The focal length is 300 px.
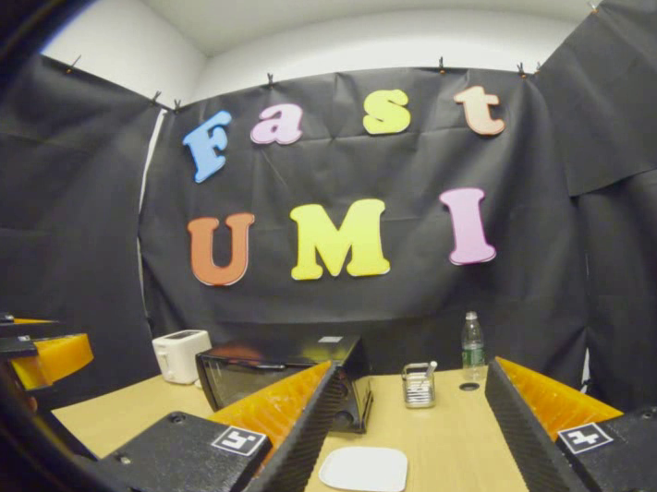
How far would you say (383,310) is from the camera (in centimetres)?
99.7

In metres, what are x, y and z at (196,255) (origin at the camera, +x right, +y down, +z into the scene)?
(-0.576, 0.041, 1.192)

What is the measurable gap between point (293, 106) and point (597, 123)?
4.138ft

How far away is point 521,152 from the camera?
94.1cm

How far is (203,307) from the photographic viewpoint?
114.2 centimetres

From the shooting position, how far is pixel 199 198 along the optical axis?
49.01 inches

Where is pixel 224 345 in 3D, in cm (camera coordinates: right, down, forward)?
(-27.8, 27.5, 68.3)

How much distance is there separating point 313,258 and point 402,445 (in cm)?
76.9

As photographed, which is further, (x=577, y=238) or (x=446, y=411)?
(x=577, y=238)

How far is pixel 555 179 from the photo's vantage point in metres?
0.88

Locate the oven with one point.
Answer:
(277, 373)

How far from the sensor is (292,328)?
1.05 metres

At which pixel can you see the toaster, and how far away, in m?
(181, 355), 0.809 m

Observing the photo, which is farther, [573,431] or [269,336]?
[269,336]

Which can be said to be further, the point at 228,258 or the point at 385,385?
the point at 228,258

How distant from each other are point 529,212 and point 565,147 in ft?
1.22

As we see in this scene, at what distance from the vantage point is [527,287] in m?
0.87

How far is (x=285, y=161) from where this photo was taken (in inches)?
46.67

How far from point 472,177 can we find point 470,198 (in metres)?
0.10
